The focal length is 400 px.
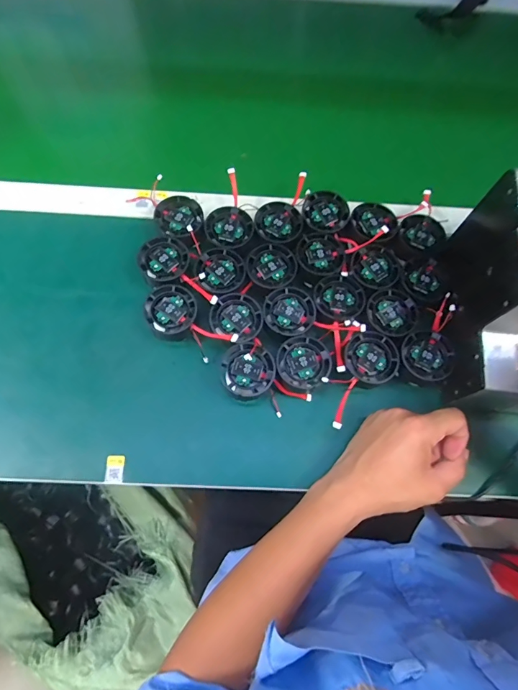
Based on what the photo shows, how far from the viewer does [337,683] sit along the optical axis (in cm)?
24.0

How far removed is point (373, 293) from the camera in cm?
42.2

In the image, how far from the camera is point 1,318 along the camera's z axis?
1.419ft

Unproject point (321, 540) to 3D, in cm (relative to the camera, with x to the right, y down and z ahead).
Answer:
(5.2, 16.3, 33.5)

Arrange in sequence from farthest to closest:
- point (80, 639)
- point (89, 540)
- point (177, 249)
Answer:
point (89, 540) > point (80, 639) > point (177, 249)

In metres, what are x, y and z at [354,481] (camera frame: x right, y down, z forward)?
(0.082, 0.117, 0.345)

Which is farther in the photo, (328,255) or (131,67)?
(131,67)

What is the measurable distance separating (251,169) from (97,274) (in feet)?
5.198

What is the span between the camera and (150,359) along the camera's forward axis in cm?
42.9

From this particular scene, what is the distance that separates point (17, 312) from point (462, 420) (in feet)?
1.490

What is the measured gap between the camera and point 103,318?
1.419 feet

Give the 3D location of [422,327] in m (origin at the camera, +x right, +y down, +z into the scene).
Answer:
(0.168, -0.018, 0.412)

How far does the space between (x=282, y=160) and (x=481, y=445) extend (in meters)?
1.545

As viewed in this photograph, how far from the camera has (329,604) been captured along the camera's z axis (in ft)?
1.186

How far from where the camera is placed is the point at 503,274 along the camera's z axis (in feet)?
1.141

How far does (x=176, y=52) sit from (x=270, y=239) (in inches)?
74.29

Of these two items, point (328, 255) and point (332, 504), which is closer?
point (332, 504)

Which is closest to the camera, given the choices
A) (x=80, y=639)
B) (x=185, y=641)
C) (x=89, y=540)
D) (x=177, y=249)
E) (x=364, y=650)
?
(x=364, y=650)

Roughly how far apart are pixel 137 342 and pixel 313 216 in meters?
0.239

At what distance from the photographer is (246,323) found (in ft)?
1.319

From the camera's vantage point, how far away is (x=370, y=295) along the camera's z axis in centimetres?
42.2

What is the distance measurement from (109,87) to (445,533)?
8.043 ft
